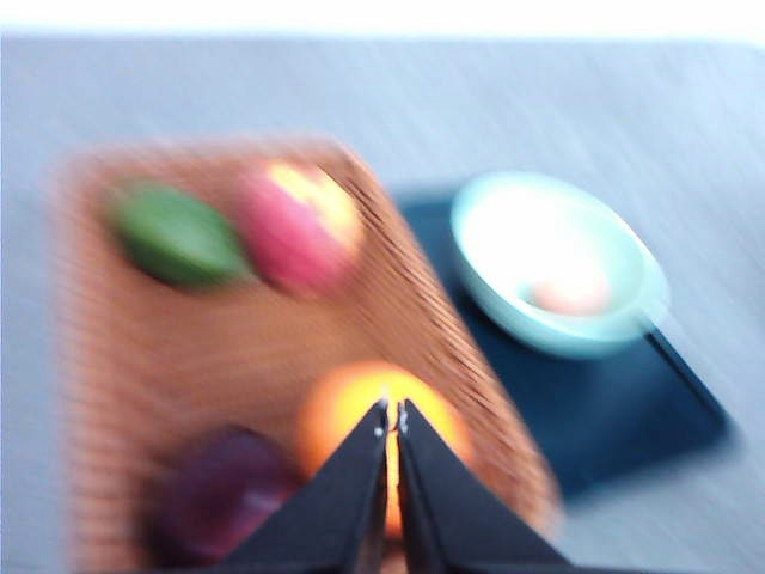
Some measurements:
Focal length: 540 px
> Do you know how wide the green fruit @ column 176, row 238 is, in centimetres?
5.4cm
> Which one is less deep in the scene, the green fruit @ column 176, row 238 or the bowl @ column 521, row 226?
The green fruit
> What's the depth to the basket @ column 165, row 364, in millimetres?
318mm
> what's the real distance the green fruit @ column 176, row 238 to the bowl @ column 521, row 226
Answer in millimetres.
255mm
